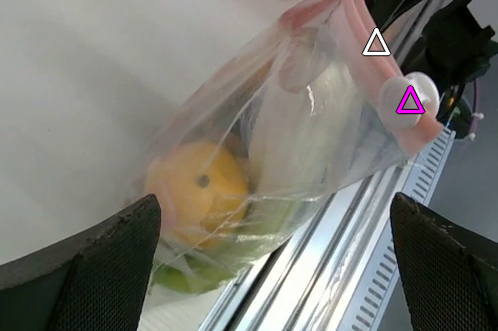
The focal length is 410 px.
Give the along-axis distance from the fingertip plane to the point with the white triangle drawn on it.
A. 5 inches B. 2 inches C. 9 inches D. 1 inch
D

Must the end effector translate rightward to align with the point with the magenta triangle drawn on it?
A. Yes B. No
A

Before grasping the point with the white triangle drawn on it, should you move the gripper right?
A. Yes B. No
A

